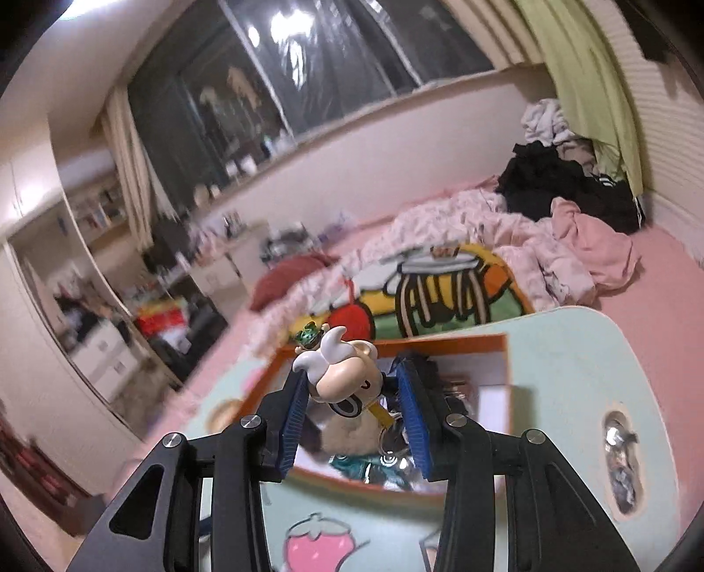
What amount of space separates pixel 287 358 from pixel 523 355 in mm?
258

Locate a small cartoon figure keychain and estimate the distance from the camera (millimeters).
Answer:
(348,379), 110 millimeters

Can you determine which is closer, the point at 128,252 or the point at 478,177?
the point at 478,177

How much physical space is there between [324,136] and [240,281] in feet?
2.954

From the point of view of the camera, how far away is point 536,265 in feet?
1.550

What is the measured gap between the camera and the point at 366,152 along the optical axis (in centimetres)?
123.2

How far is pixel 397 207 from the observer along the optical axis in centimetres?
136.2

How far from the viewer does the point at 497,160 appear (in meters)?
1.051

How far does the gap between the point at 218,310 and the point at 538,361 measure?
1750 millimetres

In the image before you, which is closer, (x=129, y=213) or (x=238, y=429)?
(x=238, y=429)

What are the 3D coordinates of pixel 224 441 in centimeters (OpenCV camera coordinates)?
(-3.6, 4.0, 6.3)

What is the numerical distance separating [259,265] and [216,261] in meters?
0.263

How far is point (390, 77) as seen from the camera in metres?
1.016

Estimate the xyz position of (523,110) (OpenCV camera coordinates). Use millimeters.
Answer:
(818, -896, 854)

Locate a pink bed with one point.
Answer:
[660, 282]

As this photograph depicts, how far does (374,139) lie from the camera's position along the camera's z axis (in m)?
1.180

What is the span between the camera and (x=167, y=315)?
147.9 cm

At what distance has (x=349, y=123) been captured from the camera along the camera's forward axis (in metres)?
1.161

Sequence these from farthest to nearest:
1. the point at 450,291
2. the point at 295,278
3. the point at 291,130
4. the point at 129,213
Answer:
the point at 129,213 > the point at 291,130 > the point at 295,278 > the point at 450,291
